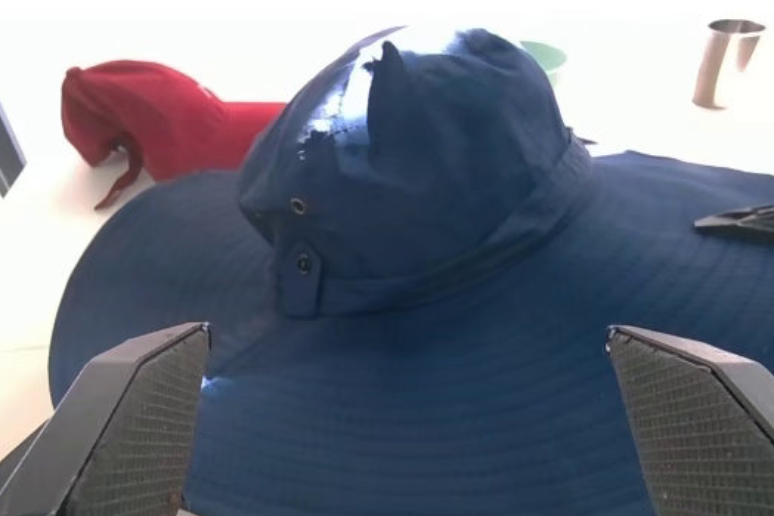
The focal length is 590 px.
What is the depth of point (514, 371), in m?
0.171
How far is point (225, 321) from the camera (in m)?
0.209
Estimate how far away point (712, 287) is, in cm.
17.6
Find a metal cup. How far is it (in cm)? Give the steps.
Location: (734, 37)
Opposite edges: (703, 58), (744, 68)
Size in the image = √((744 - 703)² + (68 - 58)²) = 42 px
Physical size ≈ 3.9 cm
Distance = focal length × physical size / size in the image = 590 × 3.9 / 42 = 54.8 cm
